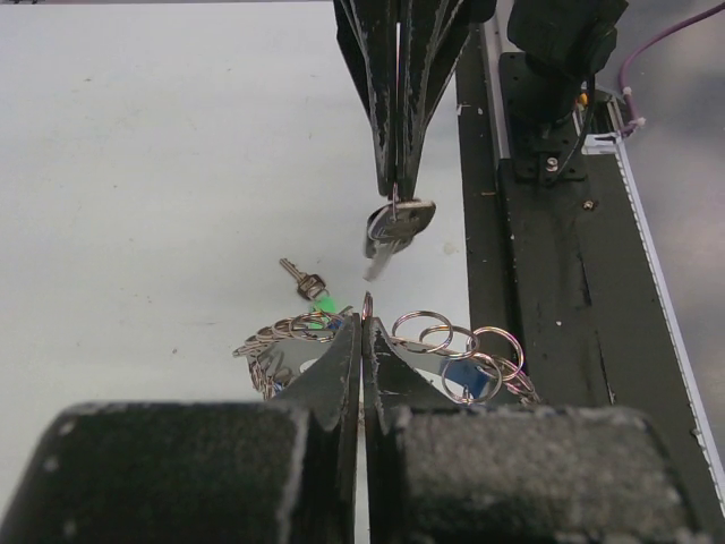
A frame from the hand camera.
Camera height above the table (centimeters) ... 34
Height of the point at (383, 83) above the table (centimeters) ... 26
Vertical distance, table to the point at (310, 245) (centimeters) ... 0
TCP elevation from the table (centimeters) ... 21
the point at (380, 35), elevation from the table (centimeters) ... 27
